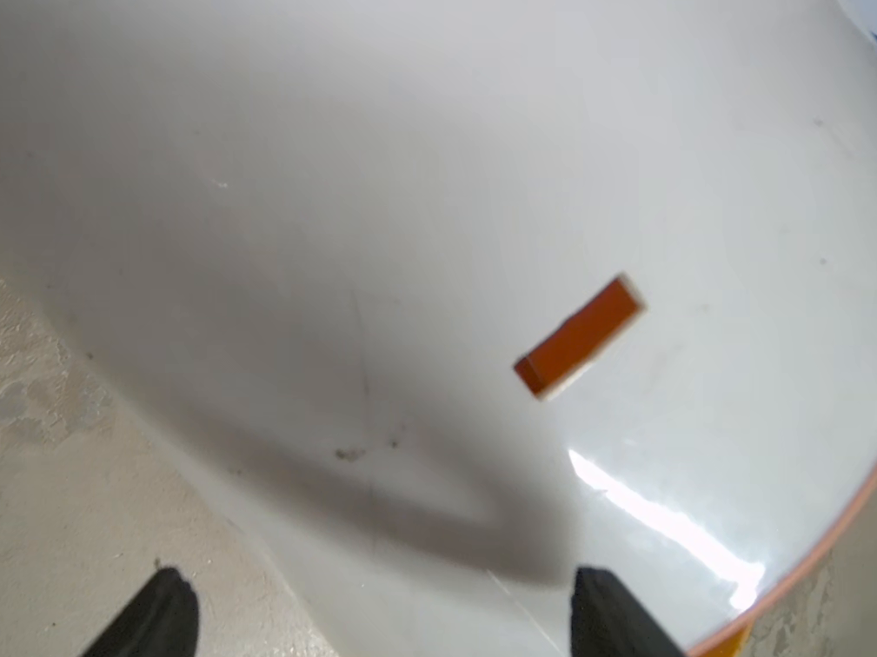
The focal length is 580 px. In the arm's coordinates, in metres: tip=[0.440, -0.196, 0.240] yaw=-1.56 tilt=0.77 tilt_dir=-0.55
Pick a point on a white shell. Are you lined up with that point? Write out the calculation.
White shell: at (338, 56)
Where the gripper would land if lowered straight down: (190, 447)
Offset right in the image ≈ -0.019 m (as if seen from straight overhead; perspective puts the point's pixel right of the landing spot)
Offset up in the image ≈ 0.075 m
Image right, in the arm's axes = (cos(yaw), sin(yaw)) = (cos(-1.56), sin(-1.56)) = (0.011, -1.000)
Image up, in the arm's axes = (-sin(yaw), cos(yaw)) = (1.000, 0.011)
Move = offset right × image right + offset up × image up = -0.019 × (0.011, -1.000) + 0.075 × (1.000, 0.011) = (0.075, 0.020) m
Goal = tip + move = (0.440, -0.196) + (0.075, 0.020) = (0.515, -0.176) m
Length of the move = √(0.075² + 0.020²) = 0.078 m
Lined up (within 0.02 m)? 0.078 ≥ 0.02, so no
